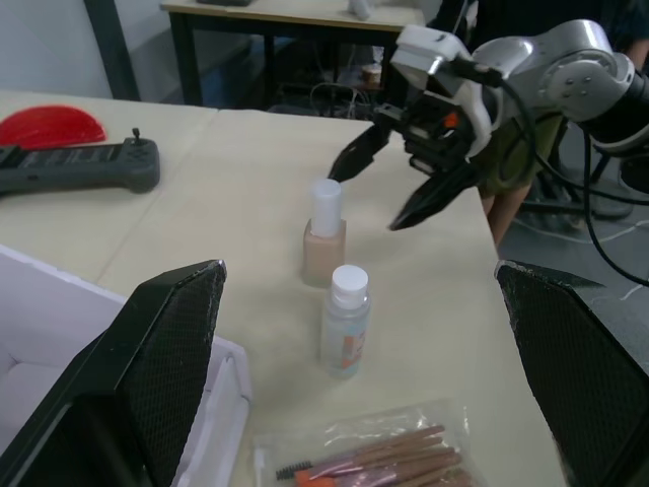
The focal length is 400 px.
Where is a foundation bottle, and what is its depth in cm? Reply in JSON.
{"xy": [326, 230], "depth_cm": 34.3}
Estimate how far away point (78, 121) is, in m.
0.557
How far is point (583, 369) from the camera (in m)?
0.069
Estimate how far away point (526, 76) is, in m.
0.315
